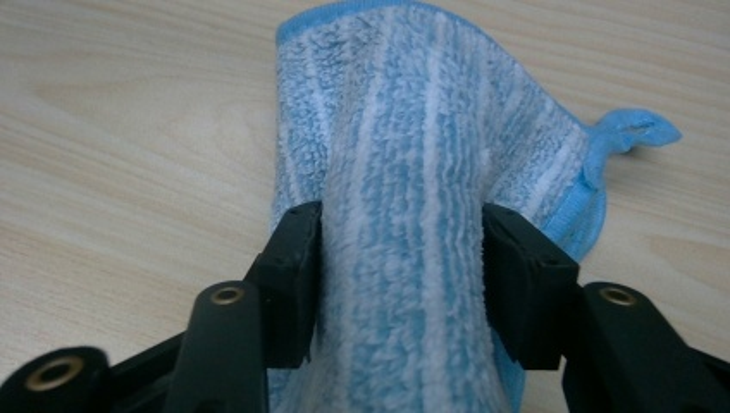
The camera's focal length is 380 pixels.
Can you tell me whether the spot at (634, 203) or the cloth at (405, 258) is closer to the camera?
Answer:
cloth at (405, 258)
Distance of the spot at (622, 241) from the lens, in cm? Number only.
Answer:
13.1
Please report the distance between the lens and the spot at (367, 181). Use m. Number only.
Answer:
0.075
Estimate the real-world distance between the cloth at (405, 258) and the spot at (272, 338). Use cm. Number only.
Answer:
2.9
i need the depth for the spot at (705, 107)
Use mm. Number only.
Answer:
158
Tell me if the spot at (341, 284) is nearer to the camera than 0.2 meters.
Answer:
Yes
